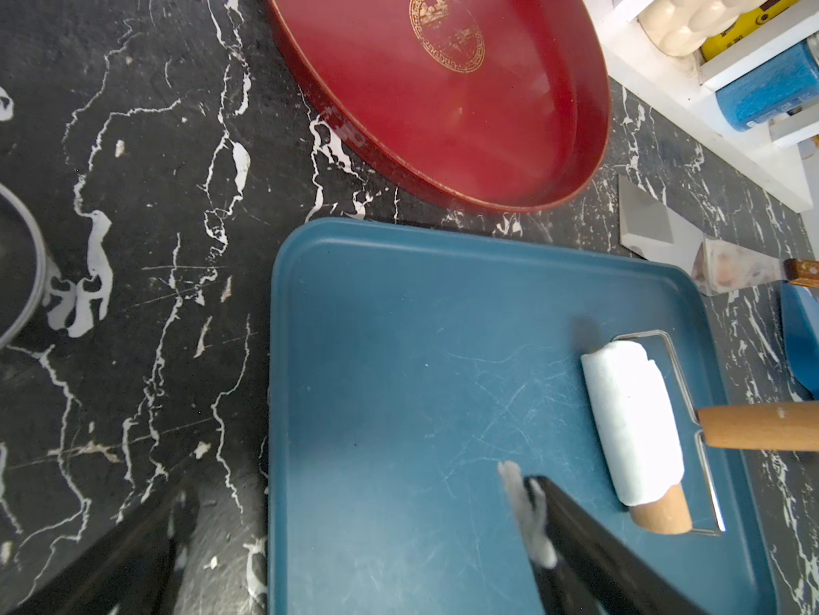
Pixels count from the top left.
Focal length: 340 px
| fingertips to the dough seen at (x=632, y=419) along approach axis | 3.9 in |
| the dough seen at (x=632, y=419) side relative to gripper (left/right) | Right |
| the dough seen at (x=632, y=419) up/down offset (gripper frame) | 2.9 in down |
